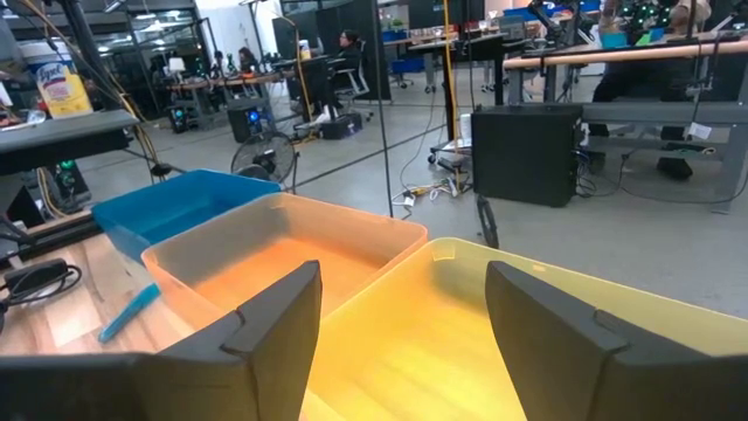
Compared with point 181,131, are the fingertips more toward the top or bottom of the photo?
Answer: bottom
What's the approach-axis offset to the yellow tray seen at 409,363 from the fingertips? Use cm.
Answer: 14.2
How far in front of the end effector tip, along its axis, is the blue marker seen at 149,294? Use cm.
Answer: 28.0
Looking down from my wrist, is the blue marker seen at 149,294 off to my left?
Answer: yes
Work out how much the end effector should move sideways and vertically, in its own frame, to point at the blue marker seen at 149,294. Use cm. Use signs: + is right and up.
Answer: -26.9, -18.7
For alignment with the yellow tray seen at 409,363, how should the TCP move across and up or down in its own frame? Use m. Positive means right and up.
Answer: +0.020, -0.160
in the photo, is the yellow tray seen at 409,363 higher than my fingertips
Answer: no
